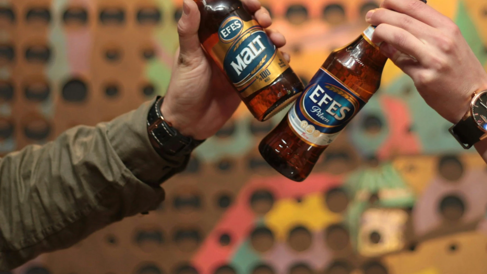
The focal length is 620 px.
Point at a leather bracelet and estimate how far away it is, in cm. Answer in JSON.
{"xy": [167, 135], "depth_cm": 64.6}
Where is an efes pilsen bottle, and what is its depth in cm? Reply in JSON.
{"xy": [326, 106], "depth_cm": 60.1}
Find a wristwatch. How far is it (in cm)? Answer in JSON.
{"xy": [484, 117], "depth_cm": 56.1}
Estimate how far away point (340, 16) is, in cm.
86.5
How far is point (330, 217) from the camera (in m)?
0.847
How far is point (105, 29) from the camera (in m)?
0.870
